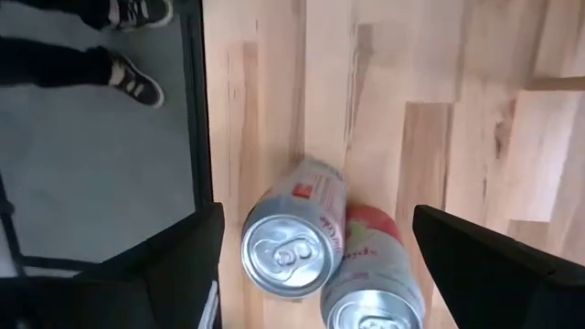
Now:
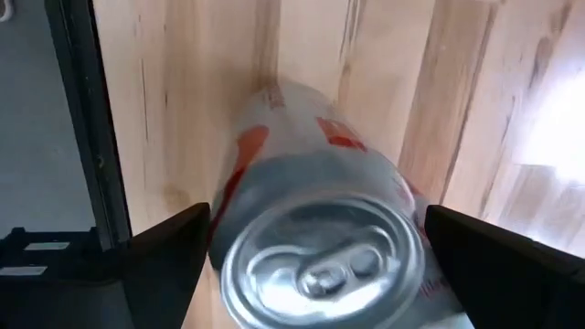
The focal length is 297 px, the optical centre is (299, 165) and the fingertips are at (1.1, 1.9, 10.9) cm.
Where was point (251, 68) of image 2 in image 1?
[289, 152]
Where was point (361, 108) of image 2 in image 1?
[362, 172]
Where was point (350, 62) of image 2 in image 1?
[351, 144]
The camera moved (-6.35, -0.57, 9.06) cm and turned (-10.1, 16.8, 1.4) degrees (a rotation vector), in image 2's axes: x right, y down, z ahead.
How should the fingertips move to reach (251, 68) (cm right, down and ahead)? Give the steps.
Match in image 1: (289, 152)
Lens distortion: small
Corrected for the turn = (289, 152) rotated by (10.1, -16.8, -1.4) degrees = (196, 97)
Shift in x = 196 - 251 = -55 px
Pixels from centre = 196 - 299 = -103 px
Depth = (focal length · move right - pixels from centre · move ahead) / shift = (297 · (-6.35) - (-103) · 9.06) / (-55) = (-1885.95 - (-933.18)) / (-55) = -952.77 / (-55) = 17.3 cm
Right of the camera = (x - centre x) · depth / focal length = (251 - 299) · 17.3 / 297 = -2.8 cm
Down from the camera = (y - centre y) · depth / focal length = (68 - 165) · 17.3 / 297 = -5.7 cm
Offset = (right, down, depth) - fingertips = (-2.8, -5.7, 17.3) - (1.1, 1.9, 10.9) = (-3.9, -7.6, 6.4) cm
If I closed now, would that point be between the fingertips? no
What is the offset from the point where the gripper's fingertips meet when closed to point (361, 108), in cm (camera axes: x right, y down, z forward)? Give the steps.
Match in image 1: (362, 172)
Lens distortion: small
Corrected for the turn = (362, 172) rotated by (10.1, -16.8, -1.4) degrees = (273, 119)
Shift in x = 273 - 361 = -88 px
Pixels from centre = 273 - 299 = -26 px
Depth = (focal length · move right - pixels from centre · move ahead) / shift = (297 · (-6.35) - (-26) · 9.06) / (-88) = (-1885.95 - (-235.56)) / (-88) = -1650.39 / (-88) = 18.8 cm
Right of the camera = (x - centre x) · depth / focal length = (361 - 299) · 18.8 / 297 = 3.9 cm
Down from the camera = (y - centre y) · depth / focal length = (108 - 165) · 18.8 / 297 = -3.6 cm
Offset = (right, down, depth) - fingertips = (3.9, -3.6, 18.8) - (1.1, 1.9, 10.9) = (2.8, -5.5, 7.9) cm
If I closed now, would that point be between the fingertips? no
